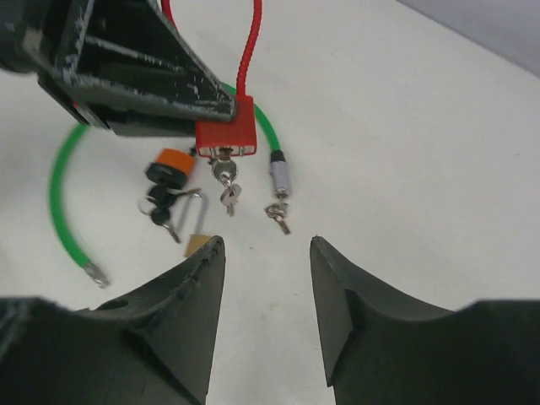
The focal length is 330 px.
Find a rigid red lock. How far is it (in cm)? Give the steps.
Pixel: (234, 135)
Edges: (195, 128), (254, 124)
Size in pixels = √((254 - 195)² + (128 - 124)²) = 59 px
True size ≈ 3.2 cm
Depth = focal length · true size / size in pixels = 330 · 3.2 / 59 = 17.9 cm
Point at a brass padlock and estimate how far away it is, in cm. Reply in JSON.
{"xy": [197, 238], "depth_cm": 34.9}
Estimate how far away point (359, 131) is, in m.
0.425
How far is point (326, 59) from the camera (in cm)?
48.5
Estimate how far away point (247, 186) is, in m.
0.389
